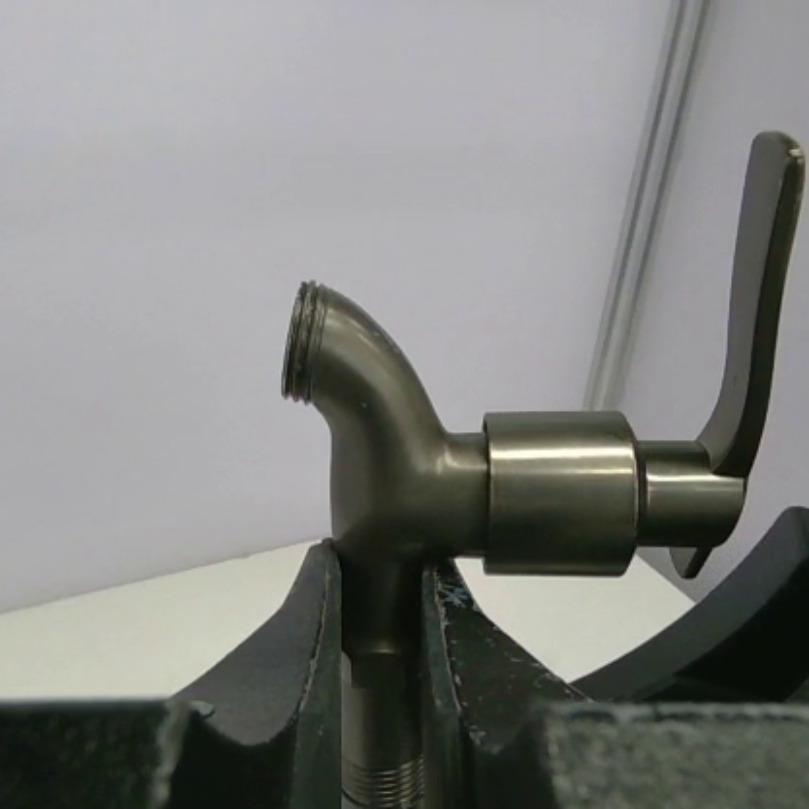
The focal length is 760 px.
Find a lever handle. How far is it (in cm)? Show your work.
Location: (732, 431)
Edges: (723, 474), (785, 134)
Size in the image = √((785 − 723)² + (474 − 134)²) = 346 px
Physical size ≈ 5.2 cm
Distance = focal length × physical size ÷ size in the image = 760 × 5.2 ÷ 346 = 11.4 cm
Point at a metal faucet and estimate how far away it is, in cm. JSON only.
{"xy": [538, 493], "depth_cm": 12.3}
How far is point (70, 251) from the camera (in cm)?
57.1
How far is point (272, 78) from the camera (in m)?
0.576
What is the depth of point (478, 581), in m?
0.788
